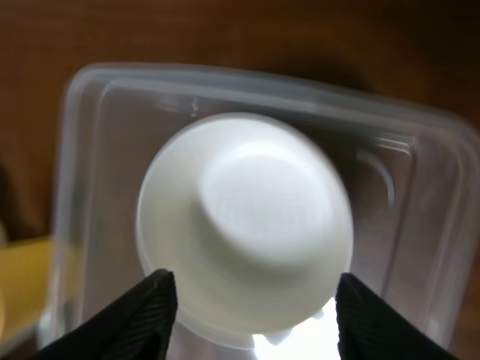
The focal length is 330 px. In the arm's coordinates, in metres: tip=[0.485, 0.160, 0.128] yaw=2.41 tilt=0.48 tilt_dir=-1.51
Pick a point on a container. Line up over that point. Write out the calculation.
Container: at (131, 101)
Spot straight below the gripper: (302, 237)
Gap right in the image ≈ -0.153 m
Gap up in the image ≈ 0.080 m
Image right, in the arm's axes = (cos(yaw), sin(yaw)) = (cos(2.41), sin(2.41)) = (-0.744, 0.668)
Image up, in the arm's axes = (-sin(yaw), cos(yaw)) = (-0.668, -0.744)
Move = gap right * image right + gap up * image up = -0.153 * (-0.744, 0.668) + 0.080 * (-0.668, -0.744) = (0.060, -0.162) m
Target = tip + move = (0.485, 0.160) + (0.060, -0.162) = (0.545, -0.002) m
Distance to move = sqrt(0.060^2 + (-0.162)^2) = 0.173 m
Lined up to begin with (within 0.02 m)? 0.173 >= 0.02, so no
